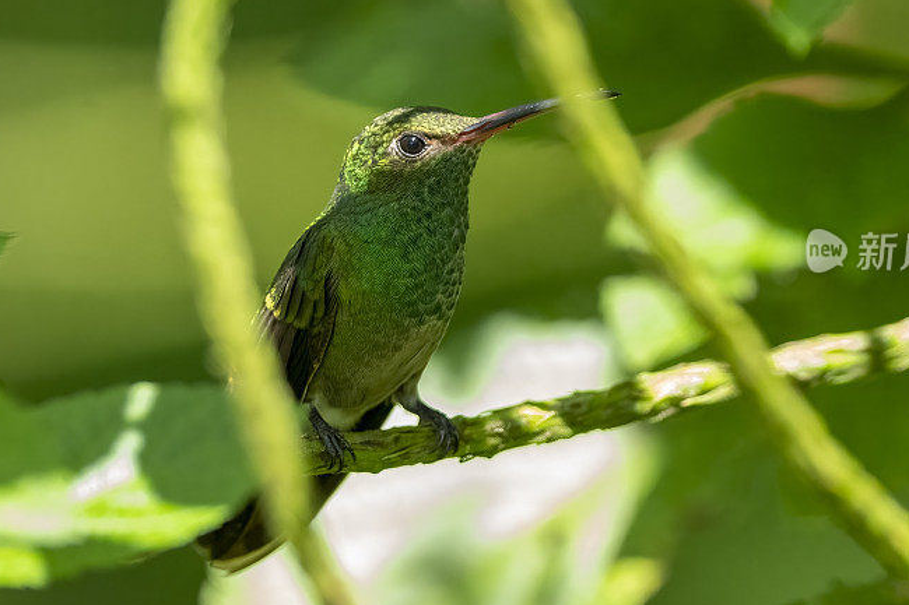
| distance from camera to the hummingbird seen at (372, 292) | 30.4 centimeters |
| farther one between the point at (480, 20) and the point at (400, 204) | The point at (480, 20) |
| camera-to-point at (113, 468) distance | 21.4 centimeters |
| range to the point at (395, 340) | 30.3 centimeters |
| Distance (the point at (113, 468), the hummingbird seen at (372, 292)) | 9.4 centimeters |
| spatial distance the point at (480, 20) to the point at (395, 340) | 10.4 centimeters |
